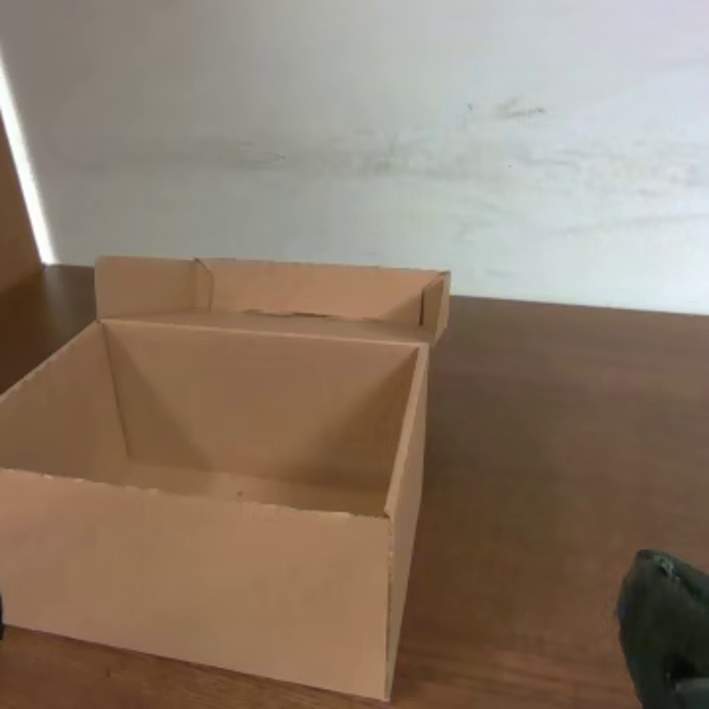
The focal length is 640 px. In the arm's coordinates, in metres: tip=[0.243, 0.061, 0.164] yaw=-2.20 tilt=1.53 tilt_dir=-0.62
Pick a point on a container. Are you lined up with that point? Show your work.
Container: pixel (178, 552)
Going straight down, the gripper lands: below the image
Error right in the image ≈ -0.059 m
Error up in the image ≈ 0.114 m
Image right, in the arm's axes = (cos(yaw), sin(yaw)) = (cos(-2.20), sin(-2.20)) = (-0.589, -0.808)
Image up, in the arm's axes = (-sin(yaw), cos(yaw)) = (0.808, -0.589)
Move = error right × image right + error up × image up = -0.059 × (-0.589, -0.808) + 0.114 × (0.808, -0.589) = (0.127, -0.019) m
Target = tip + move = (0.243, 0.061) + (0.127, -0.019) = (0.370, 0.042) m
Length of the move = √(0.127² + (-0.019)²) = 0.128 m
Lined up (within 0.02 m)? 0.128 ≥ 0.02, so no
